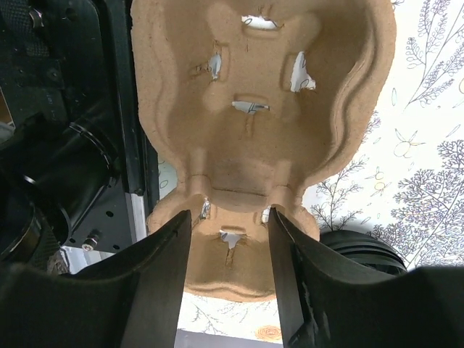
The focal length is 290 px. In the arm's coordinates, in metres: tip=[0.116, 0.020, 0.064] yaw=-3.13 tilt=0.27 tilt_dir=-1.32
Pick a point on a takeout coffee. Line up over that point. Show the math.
Takeout coffee: pixel (361, 250)
Spot straight below the gripper: (231, 200)
Offset right in the image: about 0.089 m
Offset up in the image: about -0.054 m
Image right, in the arm's axes = (cos(yaw), sin(yaw)) = (cos(-3.13), sin(-3.13)) = (-1.000, -0.012)
Image up, in the arm's axes = (-sin(yaw), cos(yaw)) = (0.012, -1.000)
Move = offset right * image right + offset up * image up = 0.089 * (-1.000, -0.012) + (-0.054) * (0.012, -1.000) = (-0.090, 0.053) m
Goal = tip + move = (0.116, 0.020) + (-0.090, 0.053) = (0.026, 0.073) m
Distance to move = sqrt((-0.090)^2 + 0.053^2) = 0.104 m
Lined up before moving (within 0.02 m)? 0.104 >= 0.02, so no
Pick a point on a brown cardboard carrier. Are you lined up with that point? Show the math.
Brown cardboard carrier: pixel (260, 123)
Spot straight below the gripper: (231, 200)
Offset right in the image: about 0.014 m
Offset up in the image: about 0.033 m
Image right, in the arm's axes = (cos(yaw), sin(yaw)) = (cos(-3.13), sin(-3.13)) = (-1.000, -0.012)
Image up, in the arm's axes = (-sin(yaw), cos(yaw)) = (0.012, -1.000)
Move = offset right * image right + offset up * image up = 0.014 * (-1.000, -0.012) + 0.033 * (0.012, -1.000) = (-0.014, -0.033) m
Goal = tip + move = (0.116, 0.020) + (-0.014, -0.033) = (0.102, -0.013) m
Distance to move = sqrt((-0.014)^2 + (-0.033)^2) = 0.036 m
Lined up (within 0.02 m)? 0.036 >= 0.02, so no
